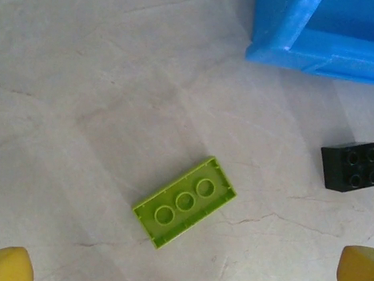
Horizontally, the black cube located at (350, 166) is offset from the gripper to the right.
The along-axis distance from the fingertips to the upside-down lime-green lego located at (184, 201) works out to 10.1 centimetres.
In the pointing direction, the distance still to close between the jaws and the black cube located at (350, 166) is 12.4 centimetres.
